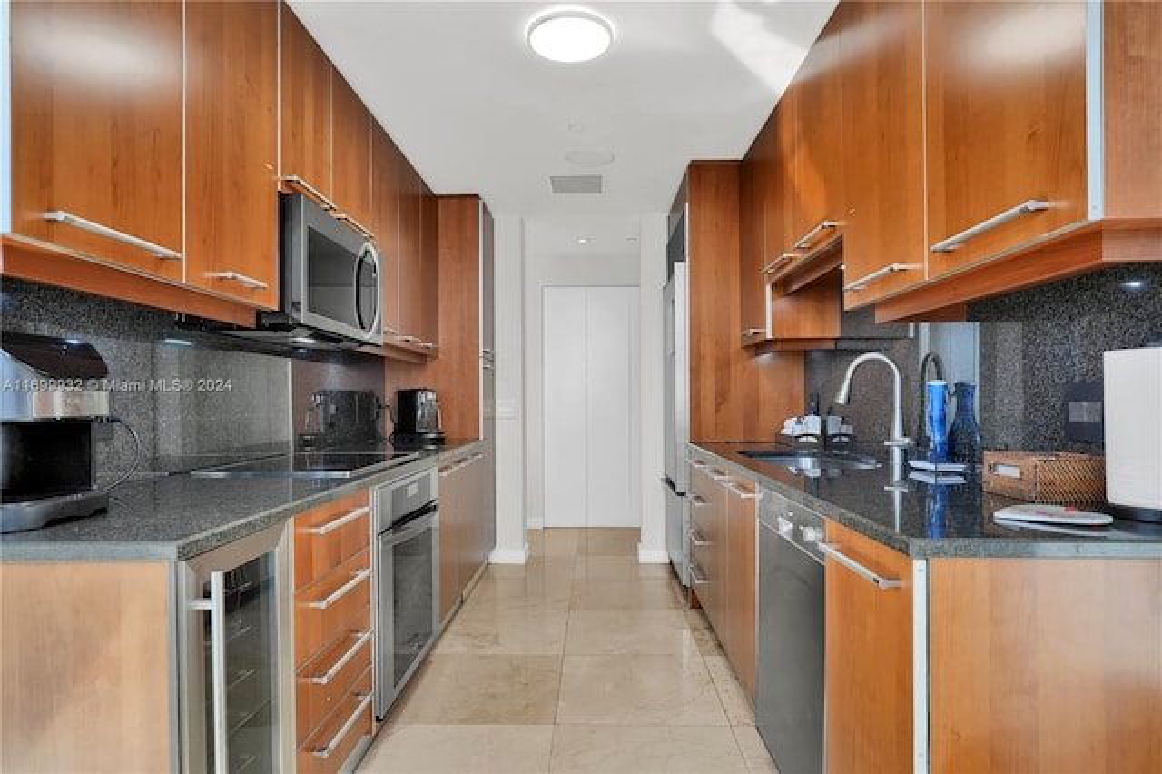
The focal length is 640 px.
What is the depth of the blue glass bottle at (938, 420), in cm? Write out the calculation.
Endpoints: (937, 379), (936, 460)
True span ~ 24.6 cm
Span in pixels = sqrt((937 - 936)**2 + (460 - 379)**2) = 81 px
Depth = focal length * true span / span in pixels = 640 * 24.6 / 81 = 194.4 cm
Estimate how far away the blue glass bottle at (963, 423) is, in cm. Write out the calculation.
Endpoints: (965, 381), (965, 462)
True span ~ 25.0 cm
Span in pixels = 462 - 381 = 81 px
Depth = focal length * true span / span in pixels = 640 * 25.0 / 81 = 197.5 cm
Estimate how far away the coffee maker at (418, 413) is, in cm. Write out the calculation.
Endpoints: (418, 387), (418, 447)
True span ~ 33.6 cm
Span in pixels = 447 - 387 = 60 px
Depth = focal length * true span / span in pixels = 640 * 33.6 / 60 = 358.4 cm
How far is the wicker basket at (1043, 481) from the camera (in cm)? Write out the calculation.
Endpoints: (981, 471), (1105, 481)
True span ~ 25.7 cm
Span in pixels = sqrt((1105 - 981)**2 + (481 - 471)**2) = 124 px
Depth = focal length * true span / span in pixels = 640 * 25.7 / 124 = 132.6 cm
